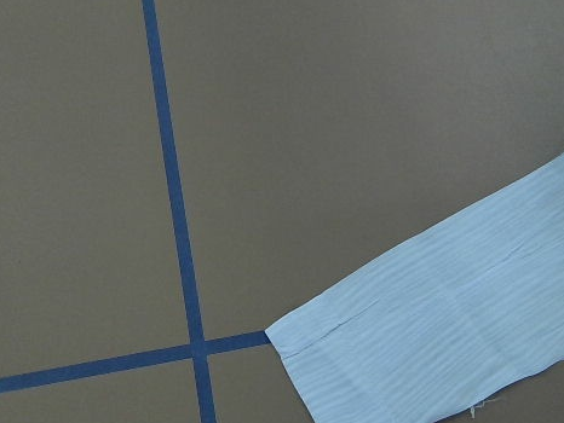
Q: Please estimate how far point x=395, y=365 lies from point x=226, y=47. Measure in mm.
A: Best guess: 284 millimetres.
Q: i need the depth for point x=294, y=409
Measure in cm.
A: Approximately 37.6 centimetres.
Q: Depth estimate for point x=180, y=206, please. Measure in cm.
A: I'd say 42.2 centimetres.
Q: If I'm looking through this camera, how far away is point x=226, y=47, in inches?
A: The depth is 18.5 inches.
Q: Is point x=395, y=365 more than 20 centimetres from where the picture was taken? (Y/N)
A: Y
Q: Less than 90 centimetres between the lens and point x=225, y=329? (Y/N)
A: Y
